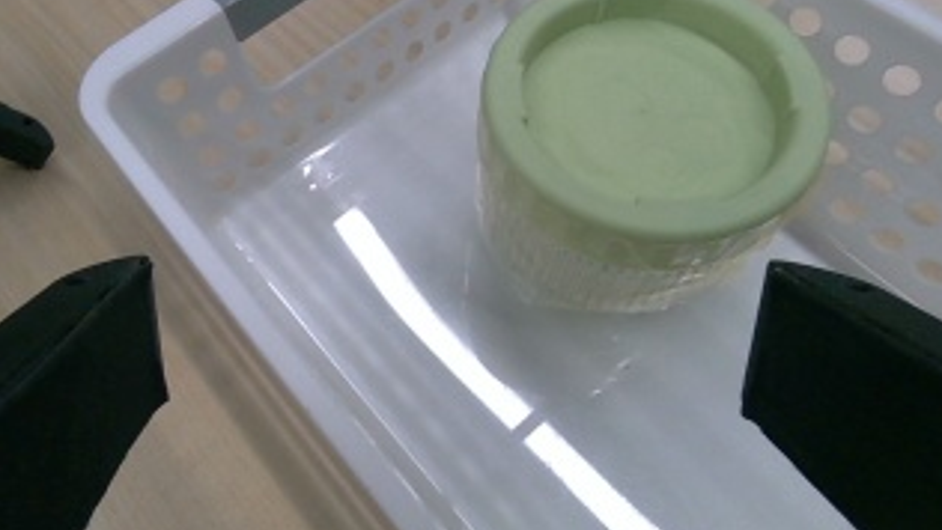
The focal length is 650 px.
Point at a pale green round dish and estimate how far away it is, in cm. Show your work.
Location: (657, 123)
Edge pixels: (481, 141), (827, 141)
Size in pixels = 827 - 481 = 346 px
Actual size ≈ 7.6 cm
Distance from the camera = focal length * actual size / size in pixels = 650 * 7.6 / 346 = 14.3 cm
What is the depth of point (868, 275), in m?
0.202
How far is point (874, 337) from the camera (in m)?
0.072
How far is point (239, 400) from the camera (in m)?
0.203
